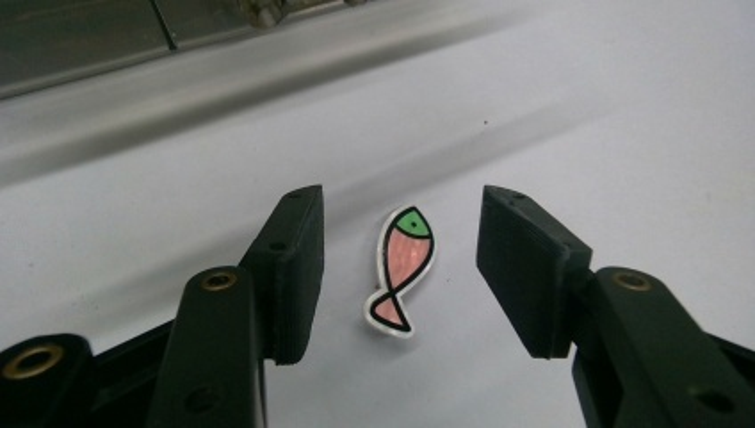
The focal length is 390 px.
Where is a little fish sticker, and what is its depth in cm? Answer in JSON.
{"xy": [401, 270], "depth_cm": 15.2}
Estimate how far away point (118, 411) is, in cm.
6.1
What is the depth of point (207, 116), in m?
0.173
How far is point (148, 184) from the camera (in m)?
0.158
